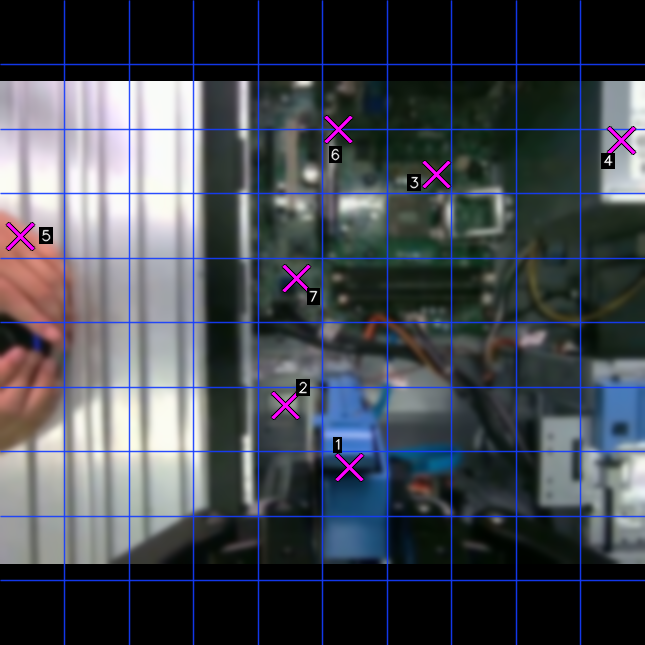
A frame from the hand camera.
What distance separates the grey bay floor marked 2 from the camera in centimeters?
41.6 cm

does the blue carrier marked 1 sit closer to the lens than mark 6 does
Yes

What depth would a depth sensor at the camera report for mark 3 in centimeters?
39.8 cm

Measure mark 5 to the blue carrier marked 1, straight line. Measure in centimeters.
41.0 cm

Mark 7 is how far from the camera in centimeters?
39.7 cm

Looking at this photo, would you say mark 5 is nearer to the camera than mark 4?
No

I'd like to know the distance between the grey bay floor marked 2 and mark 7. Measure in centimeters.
13.3 cm

